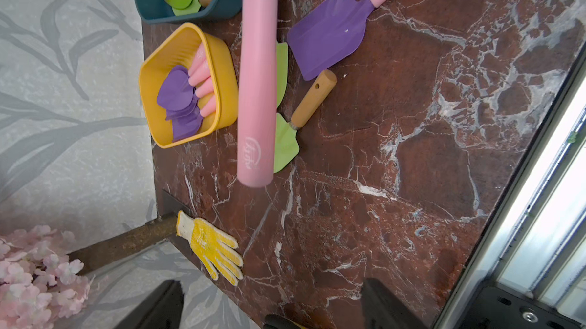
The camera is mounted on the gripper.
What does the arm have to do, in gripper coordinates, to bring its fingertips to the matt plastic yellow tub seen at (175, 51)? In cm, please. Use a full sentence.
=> The fingertips will meet the matt plastic yellow tub seen at (175, 51) after a gripper-frame move of 17.3 centimetres to the left, 8.1 centimetres up and 39.2 centimetres forward.
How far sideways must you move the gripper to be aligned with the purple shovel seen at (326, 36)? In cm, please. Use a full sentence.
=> Relative to the jaws, the side-to-side position of the purple shovel seen at (326, 36) is 7.0 centimetres to the right.
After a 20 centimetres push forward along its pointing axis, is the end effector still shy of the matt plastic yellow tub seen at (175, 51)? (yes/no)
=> Yes.
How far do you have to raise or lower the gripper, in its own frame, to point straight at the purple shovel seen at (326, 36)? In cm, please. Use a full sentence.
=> The up/down offset of the purple shovel seen at (326, 36) from the tool axis, in the gripper frame, is 9.8 centimetres up.
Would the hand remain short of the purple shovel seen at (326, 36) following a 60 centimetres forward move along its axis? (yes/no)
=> No.
